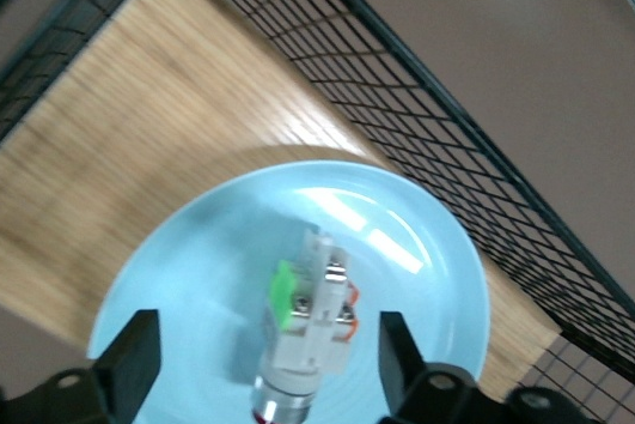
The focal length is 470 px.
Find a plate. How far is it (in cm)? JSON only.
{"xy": [205, 266], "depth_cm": 19.7}
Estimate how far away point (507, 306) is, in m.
0.25
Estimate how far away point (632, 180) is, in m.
0.46
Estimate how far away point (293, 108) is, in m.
0.20
